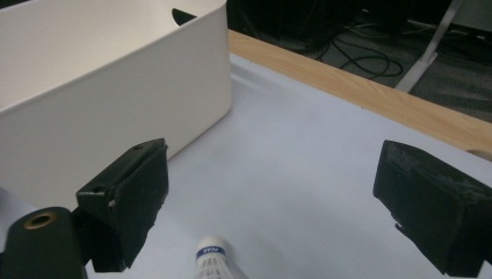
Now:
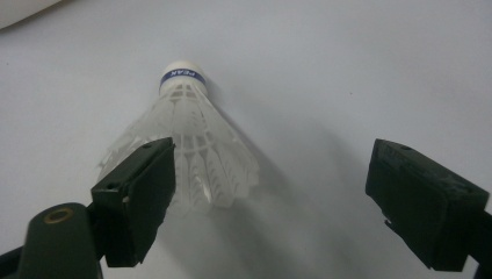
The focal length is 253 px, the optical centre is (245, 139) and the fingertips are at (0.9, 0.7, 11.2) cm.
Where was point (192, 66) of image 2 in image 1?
[216, 241]
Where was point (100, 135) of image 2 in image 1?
out of view
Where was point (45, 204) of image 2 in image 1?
out of view
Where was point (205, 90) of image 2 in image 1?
[224, 258]
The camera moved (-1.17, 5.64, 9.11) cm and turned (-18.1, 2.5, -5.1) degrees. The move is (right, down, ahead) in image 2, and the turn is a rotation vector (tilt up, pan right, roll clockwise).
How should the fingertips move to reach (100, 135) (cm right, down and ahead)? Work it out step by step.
Same point in image 1: out of view, so can't triangulate
Depth ≈ 14.4 cm
Right of the camera = (x - centre x) * depth / focal length = (100 - 245) * 14.4 / 253 = -8.3 cm
Down from the camera = (y - centre y) * depth / focal length = (135 - 139) * 14.4 / 253 = -0.2 cm
From the fingertips = (right, down, depth) - fingertips = (-8.3, -0.2, 14.4) - (0.9, 0.7, 11.2) = (-9.2, -0.9, 3.2) cm
Would the fingertips close on that exact spot? no
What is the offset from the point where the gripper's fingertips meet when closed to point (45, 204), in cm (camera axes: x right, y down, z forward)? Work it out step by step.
Same point in image 1: out of view, so can't triangulate
Depth ≈ 12.7 cm
Right of the camera = (x - centre x) * depth / focal length = (45 - 245) * 12.7 / 253 = -10.0 cm
Down from the camera = (y - centre y) * depth / focal length = (204 - 139) * 12.7 / 253 = 3.3 cm
From the fingertips = (right, down, depth) - fingertips = (-10.0, 3.3, 12.7) - (0.9, 0.7, 11.2) = (-10.9, 2.6, 1.5) cm
Would the fingertips close on that exact spot? no
